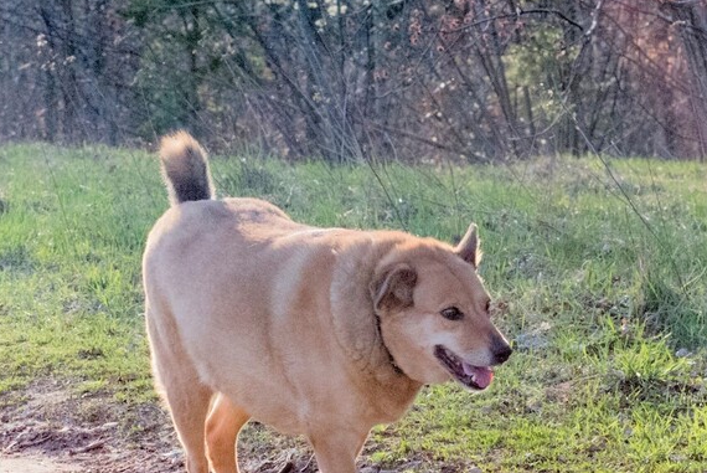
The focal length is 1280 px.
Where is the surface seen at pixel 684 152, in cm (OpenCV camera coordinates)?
(484, -123, 1880)

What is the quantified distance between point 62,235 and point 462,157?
4.05 metres

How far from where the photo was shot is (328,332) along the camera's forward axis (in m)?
4.67

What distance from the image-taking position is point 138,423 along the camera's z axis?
6685 mm

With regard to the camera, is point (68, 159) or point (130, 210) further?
point (68, 159)

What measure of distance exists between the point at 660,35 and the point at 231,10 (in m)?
5.15

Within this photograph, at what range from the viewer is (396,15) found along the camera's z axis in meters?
14.4

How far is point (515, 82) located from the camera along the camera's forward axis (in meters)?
17.8

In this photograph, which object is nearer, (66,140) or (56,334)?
(56,334)

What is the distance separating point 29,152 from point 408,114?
15.2 feet

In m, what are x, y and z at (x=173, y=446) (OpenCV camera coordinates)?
(-0.91, 1.05, 6.41)

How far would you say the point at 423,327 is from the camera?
456 centimetres

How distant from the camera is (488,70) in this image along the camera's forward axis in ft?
50.6

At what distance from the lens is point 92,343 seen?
769 centimetres

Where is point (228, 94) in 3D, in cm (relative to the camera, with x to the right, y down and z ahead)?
(-155, -176, 1603)

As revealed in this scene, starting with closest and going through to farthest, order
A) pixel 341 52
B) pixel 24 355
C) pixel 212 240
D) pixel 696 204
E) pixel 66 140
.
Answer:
1. pixel 212 240
2. pixel 24 355
3. pixel 696 204
4. pixel 341 52
5. pixel 66 140

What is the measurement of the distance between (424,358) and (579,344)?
237 cm

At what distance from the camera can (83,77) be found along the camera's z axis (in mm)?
17966

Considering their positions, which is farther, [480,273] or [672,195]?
[672,195]

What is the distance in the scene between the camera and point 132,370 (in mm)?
7230

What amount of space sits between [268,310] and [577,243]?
3825mm

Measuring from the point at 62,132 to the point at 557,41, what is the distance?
6721 mm

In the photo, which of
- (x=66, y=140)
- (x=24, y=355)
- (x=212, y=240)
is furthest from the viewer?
(x=66, y=140)
